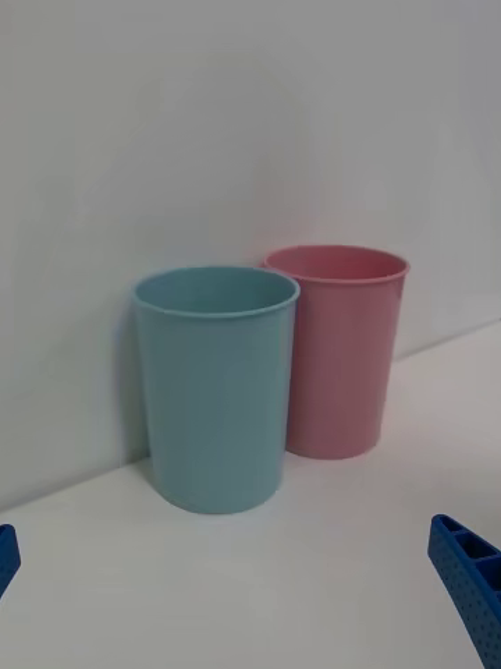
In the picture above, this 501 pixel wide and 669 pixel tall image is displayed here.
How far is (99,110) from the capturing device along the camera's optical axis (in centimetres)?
51.5

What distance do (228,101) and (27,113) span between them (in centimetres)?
21.1

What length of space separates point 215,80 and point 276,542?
0.470 meters

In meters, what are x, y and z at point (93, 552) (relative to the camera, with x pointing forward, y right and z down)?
(0.513, -0.153, 0.213)

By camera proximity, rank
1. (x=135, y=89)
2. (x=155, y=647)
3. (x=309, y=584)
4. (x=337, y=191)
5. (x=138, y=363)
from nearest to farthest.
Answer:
1. (x=155, y=647)
2. (x=309, y=584)
3. (x=135, y=89)
4. (x=138, y=363)
5. (x=337, y=191)

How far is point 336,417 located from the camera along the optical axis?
639 mm

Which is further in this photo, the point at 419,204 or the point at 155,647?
the point at 419,204

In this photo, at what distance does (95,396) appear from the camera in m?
0.599

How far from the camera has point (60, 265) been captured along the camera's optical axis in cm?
53.4

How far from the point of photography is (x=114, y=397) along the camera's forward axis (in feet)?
2.015

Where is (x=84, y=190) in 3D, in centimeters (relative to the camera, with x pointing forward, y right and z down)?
(52.7, -15.9, -13.6)

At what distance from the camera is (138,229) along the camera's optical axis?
0.573 m

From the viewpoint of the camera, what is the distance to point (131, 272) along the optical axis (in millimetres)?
582

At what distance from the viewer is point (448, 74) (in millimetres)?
782

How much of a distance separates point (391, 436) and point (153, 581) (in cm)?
36.9

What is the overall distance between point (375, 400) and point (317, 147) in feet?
1.025

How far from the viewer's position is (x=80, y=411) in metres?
0.592

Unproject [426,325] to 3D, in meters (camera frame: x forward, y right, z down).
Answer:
(0.947, 0.299, -0.014)

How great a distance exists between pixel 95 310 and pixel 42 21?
255mm

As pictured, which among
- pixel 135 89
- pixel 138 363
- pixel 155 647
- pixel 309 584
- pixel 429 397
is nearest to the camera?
pixel 155 647

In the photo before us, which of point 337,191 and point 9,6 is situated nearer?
point 9,6

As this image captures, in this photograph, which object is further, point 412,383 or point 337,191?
point 412,383

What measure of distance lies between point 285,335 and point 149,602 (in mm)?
273
